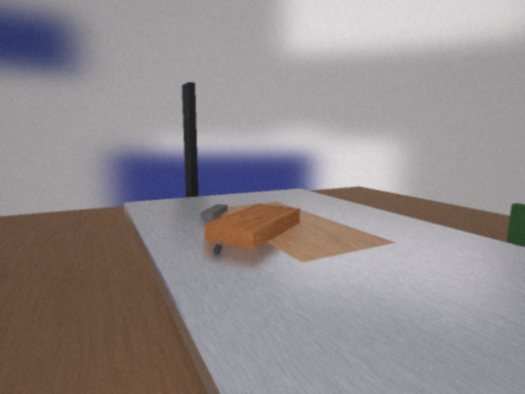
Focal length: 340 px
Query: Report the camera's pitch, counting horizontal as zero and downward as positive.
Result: 11 degrees
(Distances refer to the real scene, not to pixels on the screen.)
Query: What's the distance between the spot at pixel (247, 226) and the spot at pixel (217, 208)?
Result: 237 mm
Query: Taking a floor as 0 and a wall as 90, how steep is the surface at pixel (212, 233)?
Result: 90 degrees
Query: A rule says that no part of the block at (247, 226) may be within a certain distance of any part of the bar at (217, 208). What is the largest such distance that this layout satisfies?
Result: 82 mm
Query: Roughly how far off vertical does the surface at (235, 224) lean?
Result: 88 degrees
